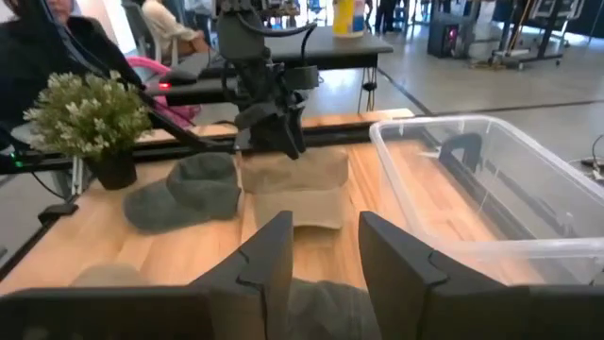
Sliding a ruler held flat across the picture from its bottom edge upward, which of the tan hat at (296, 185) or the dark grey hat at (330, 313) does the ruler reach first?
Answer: the dark grey hat
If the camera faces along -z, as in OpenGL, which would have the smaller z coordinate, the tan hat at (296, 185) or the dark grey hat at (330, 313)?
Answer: the tan hat
